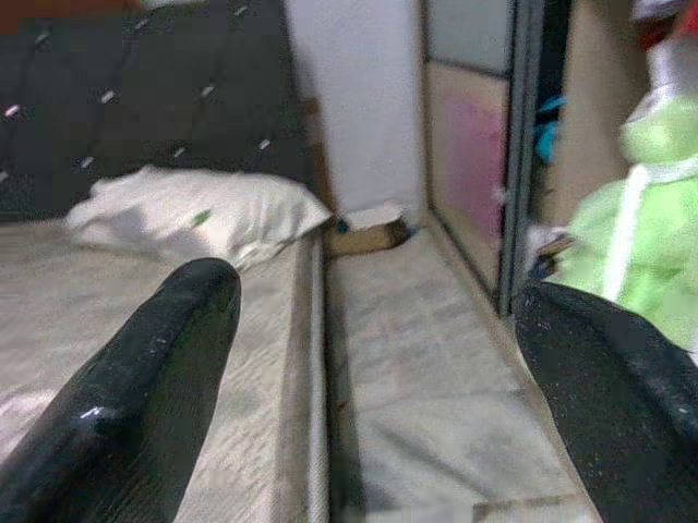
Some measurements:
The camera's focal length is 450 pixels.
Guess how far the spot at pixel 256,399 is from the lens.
around 639 millimeters
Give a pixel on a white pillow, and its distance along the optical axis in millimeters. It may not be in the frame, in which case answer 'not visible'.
197,213, 952 millimeters
